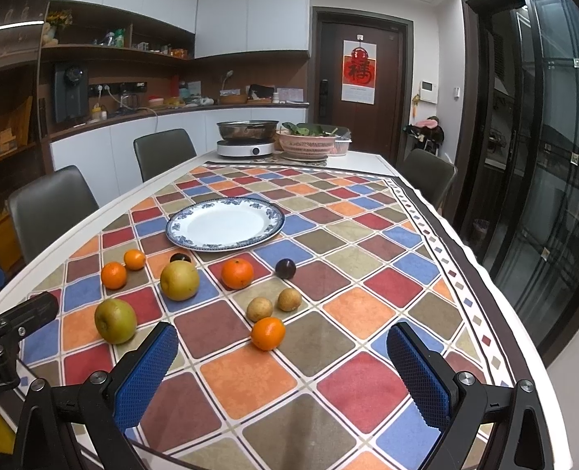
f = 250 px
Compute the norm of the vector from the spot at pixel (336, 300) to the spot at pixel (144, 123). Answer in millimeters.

They're about 1534 millimetres apart.

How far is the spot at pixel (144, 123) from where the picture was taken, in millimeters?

It's roughly 1247 millimetres from the lens.

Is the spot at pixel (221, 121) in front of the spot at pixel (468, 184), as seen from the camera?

No.

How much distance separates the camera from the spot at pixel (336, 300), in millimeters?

Close to 297 millimetres.

